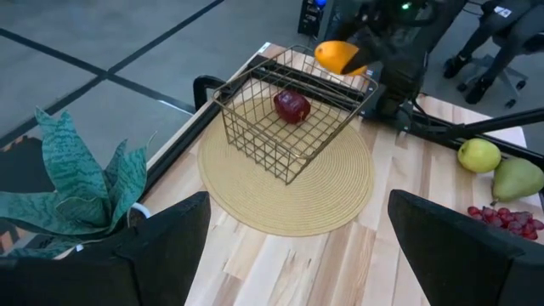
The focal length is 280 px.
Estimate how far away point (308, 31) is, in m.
2.839
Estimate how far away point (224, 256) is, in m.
0.441
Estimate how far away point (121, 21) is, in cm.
263.4
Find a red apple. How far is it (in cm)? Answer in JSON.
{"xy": [291, 107], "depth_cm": 61.2}
